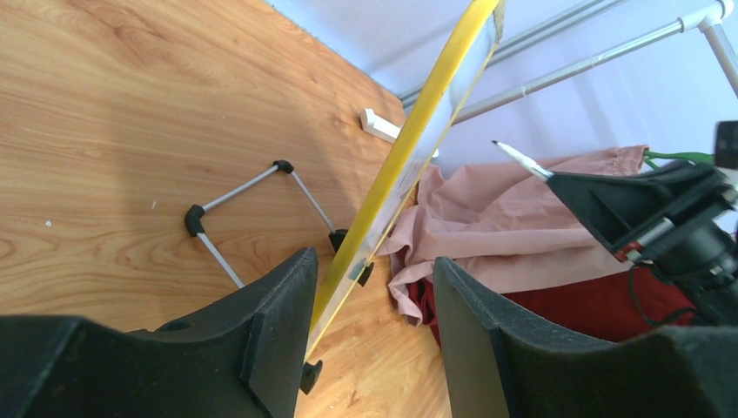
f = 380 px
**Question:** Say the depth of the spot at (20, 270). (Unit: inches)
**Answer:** around 7.4 inches

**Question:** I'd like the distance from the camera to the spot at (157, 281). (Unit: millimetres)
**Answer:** around 246 millimetres

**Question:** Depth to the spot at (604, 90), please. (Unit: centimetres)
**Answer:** around 77.7 centimetres

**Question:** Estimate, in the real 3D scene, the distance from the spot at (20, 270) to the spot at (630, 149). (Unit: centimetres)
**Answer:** around 83.3 centimetres

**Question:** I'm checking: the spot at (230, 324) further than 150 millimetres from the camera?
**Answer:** nope

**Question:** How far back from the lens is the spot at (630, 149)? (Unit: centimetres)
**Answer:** around 68.7 centimetres

